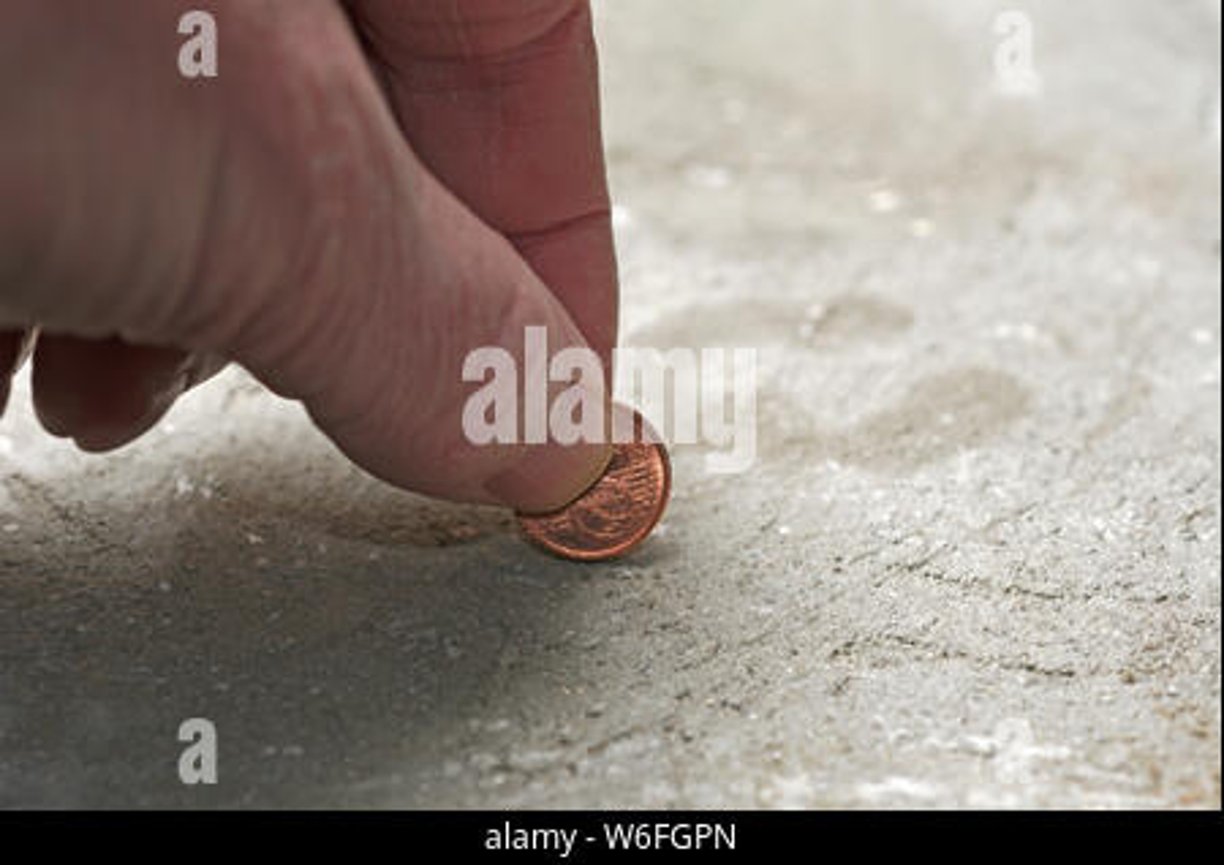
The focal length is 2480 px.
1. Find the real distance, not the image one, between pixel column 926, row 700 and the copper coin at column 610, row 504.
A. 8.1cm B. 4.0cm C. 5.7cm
B. 4.0cm
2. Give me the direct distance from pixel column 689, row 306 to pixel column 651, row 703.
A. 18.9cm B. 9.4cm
B. 9.4cm
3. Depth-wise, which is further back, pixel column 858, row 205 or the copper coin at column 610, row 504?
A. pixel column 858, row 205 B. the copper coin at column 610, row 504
A. pixel column 858, row 205
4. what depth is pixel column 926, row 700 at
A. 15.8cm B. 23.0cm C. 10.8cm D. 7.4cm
B. 23.0cm
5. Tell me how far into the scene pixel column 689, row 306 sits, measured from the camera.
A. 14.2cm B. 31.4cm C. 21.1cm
B. 31.4cm
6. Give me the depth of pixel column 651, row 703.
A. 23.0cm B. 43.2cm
A. 23.0cm
